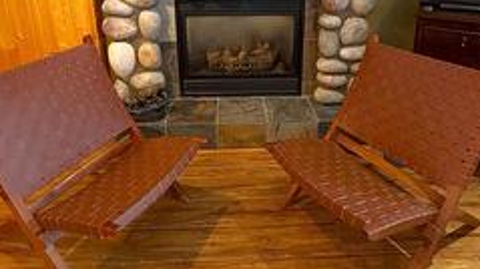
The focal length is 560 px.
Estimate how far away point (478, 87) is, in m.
2.305
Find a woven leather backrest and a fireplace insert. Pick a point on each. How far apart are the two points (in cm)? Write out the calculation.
Woven leather backrest: pixel (41, 117), depth ≈ 241.8 cm
Fireplace insert: pixel (240, 43), depth ≈ 384.5 cm
Offset in the image plane ≈ 94.0 cm
Depth offset = 384.5 - 241.8 = 142.7 cm
Straight-line distance = sqrt(offset in the image plane^2 + depth offset^2) = sqrt(94.0^2 + 142.7^2) = 170.9 cm
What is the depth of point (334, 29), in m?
3.636
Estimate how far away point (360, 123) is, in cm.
274.1
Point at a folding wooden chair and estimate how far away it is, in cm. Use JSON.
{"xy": [67, 153], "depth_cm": 247.4}
